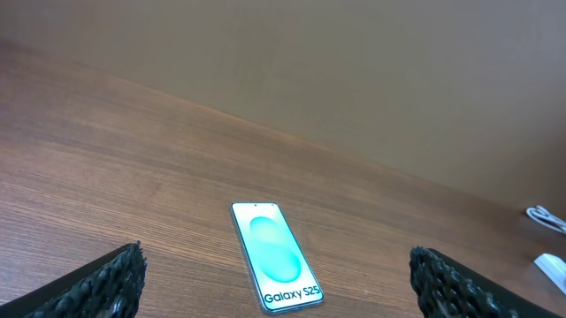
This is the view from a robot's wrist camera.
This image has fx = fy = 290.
### how far left right up down to get on the phone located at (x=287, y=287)
(Unit: cm) Tell me briefly.
0.5 cm right and 17.2 cm down.

### How far back from the lens is the phone, in cm? Tell me briefly.
Looks like 29.0 cm.

